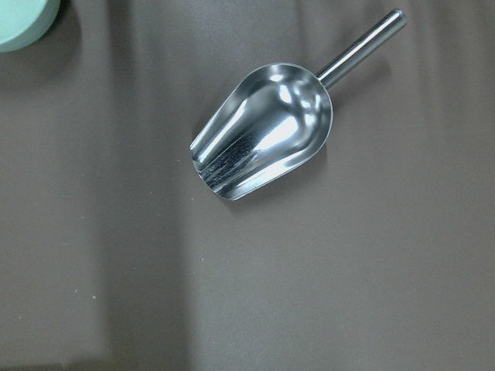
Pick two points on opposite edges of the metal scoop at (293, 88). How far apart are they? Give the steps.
True size ≈ 8.0 cm
Endpoints: (269, 64), (331, 125)
Size in pixels = sqrt((331 - 269)^2 + (125 - 64)^2) = 87 px
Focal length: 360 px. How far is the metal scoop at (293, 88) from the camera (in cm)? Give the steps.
Depth = focal length * true size / size in pixels = 360 * 8.0 / 87 = 33.1 cm
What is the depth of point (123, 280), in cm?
36.6
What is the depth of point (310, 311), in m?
0.368
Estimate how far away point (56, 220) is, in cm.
36.6
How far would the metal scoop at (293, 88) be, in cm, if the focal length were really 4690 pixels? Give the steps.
Depth = focal length * true size / size in pixels = 4690 * 8.0 / 87 = 431.3 cm
